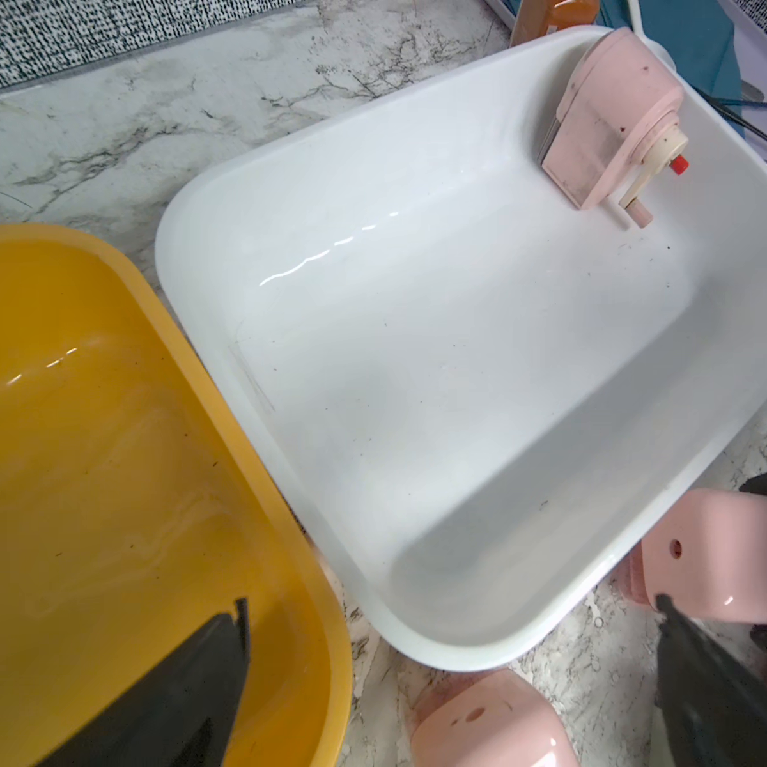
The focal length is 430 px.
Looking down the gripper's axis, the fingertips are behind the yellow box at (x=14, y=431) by 0.12 meters.
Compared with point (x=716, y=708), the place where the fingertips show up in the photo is higher.
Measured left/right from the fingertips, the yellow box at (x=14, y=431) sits 0.21 meters to the left.
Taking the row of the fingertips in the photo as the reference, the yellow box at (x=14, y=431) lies above it.
